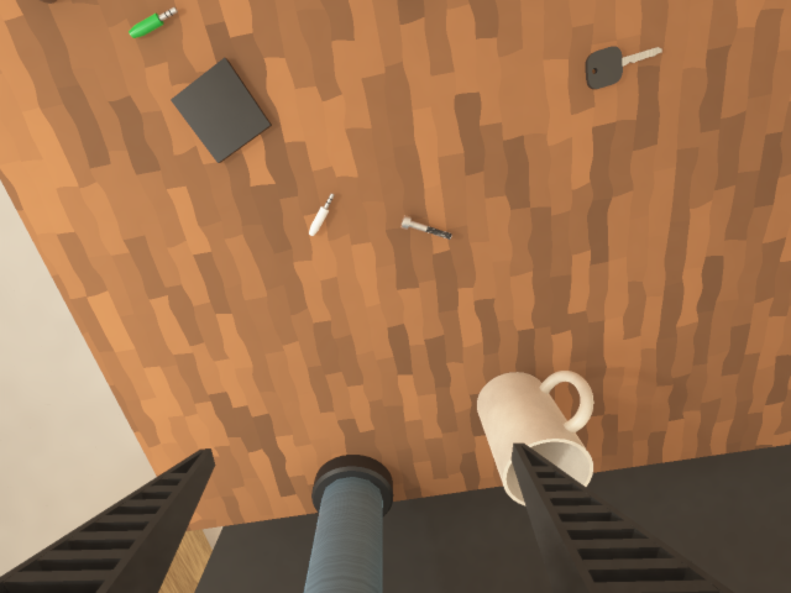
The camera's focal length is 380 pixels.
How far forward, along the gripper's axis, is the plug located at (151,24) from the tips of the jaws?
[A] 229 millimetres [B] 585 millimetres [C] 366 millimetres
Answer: A
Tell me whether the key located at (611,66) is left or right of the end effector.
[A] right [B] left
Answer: A
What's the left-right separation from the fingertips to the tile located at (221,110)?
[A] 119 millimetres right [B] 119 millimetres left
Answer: B
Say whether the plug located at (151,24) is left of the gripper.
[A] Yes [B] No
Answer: A
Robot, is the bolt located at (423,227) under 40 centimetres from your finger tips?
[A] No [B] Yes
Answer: B
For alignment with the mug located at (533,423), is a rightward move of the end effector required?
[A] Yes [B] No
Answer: A
